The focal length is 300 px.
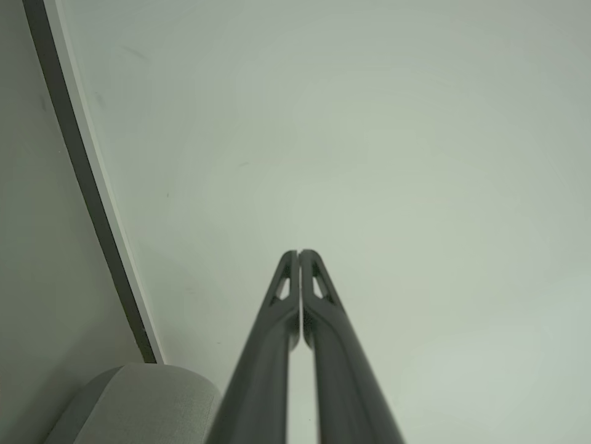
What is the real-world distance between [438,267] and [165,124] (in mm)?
650

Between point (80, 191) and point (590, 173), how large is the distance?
0.988 metres

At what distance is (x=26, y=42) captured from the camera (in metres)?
0.441

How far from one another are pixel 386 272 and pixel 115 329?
2.240ft

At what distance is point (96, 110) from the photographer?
539 mm

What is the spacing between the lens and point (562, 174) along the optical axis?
0.548 m

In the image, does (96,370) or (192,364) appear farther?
(192,364)

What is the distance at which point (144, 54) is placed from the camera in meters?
0.485

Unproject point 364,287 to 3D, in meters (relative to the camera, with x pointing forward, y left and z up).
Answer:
(0.741, -0.167, -0.158)

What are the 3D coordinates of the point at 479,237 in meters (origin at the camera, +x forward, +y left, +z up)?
(0.637, -0.387, -0.032)

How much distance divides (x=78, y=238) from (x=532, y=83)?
87.6 centimetres

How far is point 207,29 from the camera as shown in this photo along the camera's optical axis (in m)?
0.461

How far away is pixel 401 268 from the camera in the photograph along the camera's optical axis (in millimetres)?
700

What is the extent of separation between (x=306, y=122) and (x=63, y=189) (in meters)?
0.475

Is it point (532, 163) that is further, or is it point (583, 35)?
point (532, 163)

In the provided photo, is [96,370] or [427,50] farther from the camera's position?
[96,370]

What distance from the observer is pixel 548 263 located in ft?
2.142

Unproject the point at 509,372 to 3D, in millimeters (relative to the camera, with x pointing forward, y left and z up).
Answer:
(863, -615, -433)

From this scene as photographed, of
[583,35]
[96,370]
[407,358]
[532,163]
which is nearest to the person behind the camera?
[583,35]

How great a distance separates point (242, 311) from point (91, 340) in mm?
352

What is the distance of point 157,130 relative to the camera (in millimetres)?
556

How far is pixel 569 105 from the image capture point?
48.3 centimetres

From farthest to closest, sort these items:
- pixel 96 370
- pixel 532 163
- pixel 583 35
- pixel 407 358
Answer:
1. pixel 407 358
2. pixel 96 370
3. pixel 532 163
4. pixel 583 35
